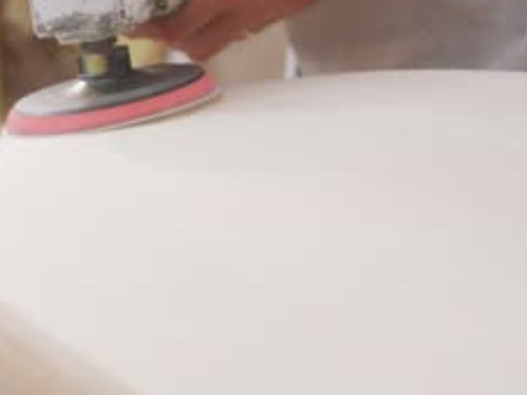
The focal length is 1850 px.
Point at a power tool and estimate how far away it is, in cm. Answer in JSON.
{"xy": [112, 1], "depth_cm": 104.5}
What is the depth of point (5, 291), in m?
0.882
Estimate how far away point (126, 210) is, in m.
0.933
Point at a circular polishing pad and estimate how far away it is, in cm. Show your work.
Pixel: (110, 101)
Edge pixels: (5, 124), (214, 82)
Apparent size = sqrt((214 - 5)**2 + (124 - 82)**2) = 213 px
True size ~ 12.3 cm
Depth = focal length * true size / apparent size = 1850 * 12.3 / 213 = 106.8 cm
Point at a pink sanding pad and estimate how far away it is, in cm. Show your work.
Pixel: (114, 112)
Edge pixels: (8, 133), (217, 91)
Apparent size = sqrt((217 - 8)**2 + (133 - 91)**2) = 213 px
True size ~ 12.3 cm
Depth = focal length * true size / apparent size = 1850 * 12.3 / 213 = 106.8 cm
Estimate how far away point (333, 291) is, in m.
0.854
